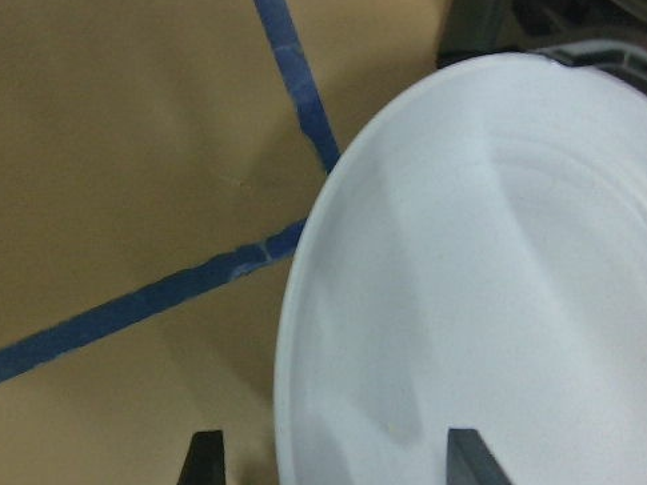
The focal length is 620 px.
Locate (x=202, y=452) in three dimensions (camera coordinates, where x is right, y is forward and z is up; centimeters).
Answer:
(-2.8, 14.1, -4.8)

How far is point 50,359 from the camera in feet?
0.611

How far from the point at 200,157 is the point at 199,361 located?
0.218ft

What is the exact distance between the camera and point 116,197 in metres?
0.187

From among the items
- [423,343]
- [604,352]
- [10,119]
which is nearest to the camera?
[10,119]

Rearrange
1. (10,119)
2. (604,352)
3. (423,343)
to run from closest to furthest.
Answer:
(10,119), (423,343), (604,352)

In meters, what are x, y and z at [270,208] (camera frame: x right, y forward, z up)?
(-0.018, 0.203, 0.011)

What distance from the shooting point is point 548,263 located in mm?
218

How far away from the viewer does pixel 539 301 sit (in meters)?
0.217

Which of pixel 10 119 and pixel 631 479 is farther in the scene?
pixel 631 479

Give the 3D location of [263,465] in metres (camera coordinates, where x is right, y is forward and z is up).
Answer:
(-0.021, 0.214, -0.077)

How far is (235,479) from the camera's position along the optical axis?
8.29 inches

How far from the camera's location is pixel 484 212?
0.676 feet

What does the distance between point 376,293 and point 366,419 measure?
0.037 metres

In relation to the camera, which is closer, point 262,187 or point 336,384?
point 336,384

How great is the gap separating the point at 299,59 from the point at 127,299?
94 mm

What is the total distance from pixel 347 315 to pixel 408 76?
87 mm

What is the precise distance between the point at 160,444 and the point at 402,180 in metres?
0.115

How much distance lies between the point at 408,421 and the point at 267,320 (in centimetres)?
5.6

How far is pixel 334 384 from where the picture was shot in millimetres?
175

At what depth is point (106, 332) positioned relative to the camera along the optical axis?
190 mm

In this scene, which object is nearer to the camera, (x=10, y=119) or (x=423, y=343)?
(x=10, y=119)

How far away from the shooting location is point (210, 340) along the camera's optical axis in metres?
0.202
